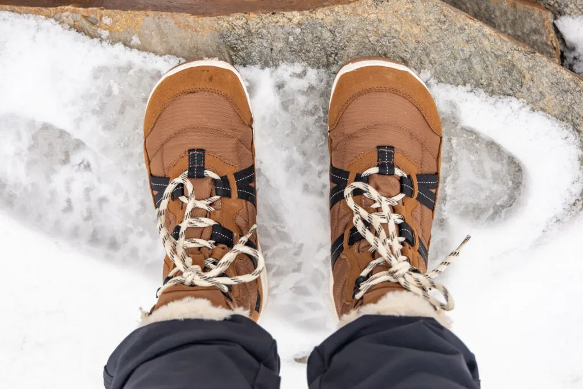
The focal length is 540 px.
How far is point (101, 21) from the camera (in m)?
0.529
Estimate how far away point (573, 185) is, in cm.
54.1
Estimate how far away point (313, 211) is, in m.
0.568
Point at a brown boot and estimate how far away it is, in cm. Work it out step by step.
Pixel: (384, 190)
Endpoints: (380, 59), (386, 314)
Apparent size = √((386 - 380)² + (314 - 59)²) = 255 px
Physical size ≈ 24.7 cm
Depth = focal length · physical size / apparent size = 540 · 24.7 / 255 = 52.3 cm
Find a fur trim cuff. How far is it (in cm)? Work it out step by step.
Pixel: (397, 308)
Endpoints: (340, 317), (443, 311)
Apparent size = √((443 - 340)² + (317 - 311)²) = 103 px
Physical size ≈ 8.1 cm
Depth = focal length · physical size / apparent size = 540 · 8.1 / 103 = 42.5 cm
